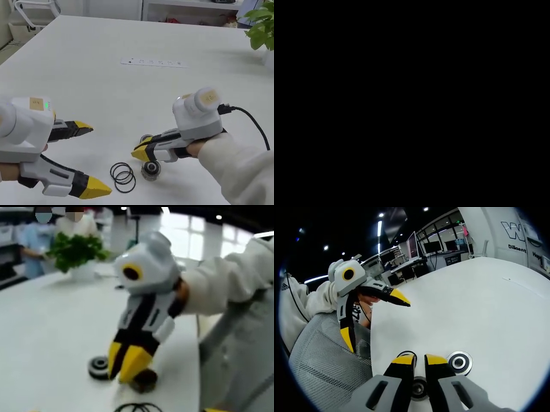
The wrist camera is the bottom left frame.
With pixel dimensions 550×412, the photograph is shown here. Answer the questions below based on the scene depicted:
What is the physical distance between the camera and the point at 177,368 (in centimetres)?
25.9

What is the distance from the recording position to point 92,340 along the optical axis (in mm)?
317

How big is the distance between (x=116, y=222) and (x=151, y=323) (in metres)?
5.36

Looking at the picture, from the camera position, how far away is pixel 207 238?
4.30m

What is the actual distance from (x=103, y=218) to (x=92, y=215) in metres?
0.55

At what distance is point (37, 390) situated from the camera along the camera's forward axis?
6.89 inches

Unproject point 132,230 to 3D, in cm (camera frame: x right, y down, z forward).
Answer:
(-7.2, -256.3, 454.0)

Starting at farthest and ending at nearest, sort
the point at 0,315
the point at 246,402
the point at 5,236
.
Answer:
1. the point at 5,236
2. the point at 0,315
3. the point at 246,402

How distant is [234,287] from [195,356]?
0.16 m

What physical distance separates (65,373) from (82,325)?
172mm

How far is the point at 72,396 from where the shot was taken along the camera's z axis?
180 mm

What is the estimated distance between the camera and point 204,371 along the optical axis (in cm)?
29.1

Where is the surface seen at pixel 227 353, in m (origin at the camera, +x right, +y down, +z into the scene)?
(0.179, 0.075, 0.260)

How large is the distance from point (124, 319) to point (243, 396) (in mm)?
208

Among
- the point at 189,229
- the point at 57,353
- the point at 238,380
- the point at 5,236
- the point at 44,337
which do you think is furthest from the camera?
the point at 189,229

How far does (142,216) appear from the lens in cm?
466.2

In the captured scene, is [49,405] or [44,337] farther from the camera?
[44,337]

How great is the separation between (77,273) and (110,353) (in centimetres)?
73.7

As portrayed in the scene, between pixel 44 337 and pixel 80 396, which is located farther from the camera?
pixel 44 337

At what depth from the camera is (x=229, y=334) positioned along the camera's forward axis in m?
0.28

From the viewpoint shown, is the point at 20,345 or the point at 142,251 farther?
the point at 20,345

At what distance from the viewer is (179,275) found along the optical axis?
21.8cm

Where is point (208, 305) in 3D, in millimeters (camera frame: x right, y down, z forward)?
(122, -11, 247)
